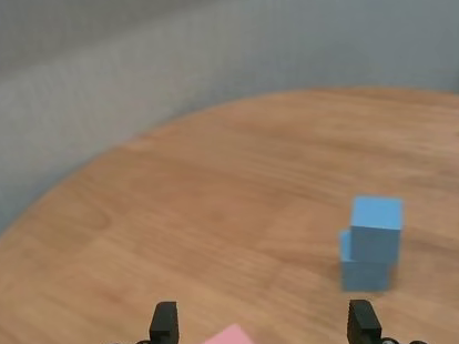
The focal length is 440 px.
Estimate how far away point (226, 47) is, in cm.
57.3
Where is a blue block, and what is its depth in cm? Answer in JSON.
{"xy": [377, 216], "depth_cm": 26.7}
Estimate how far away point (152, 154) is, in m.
0.49
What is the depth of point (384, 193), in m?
0.38
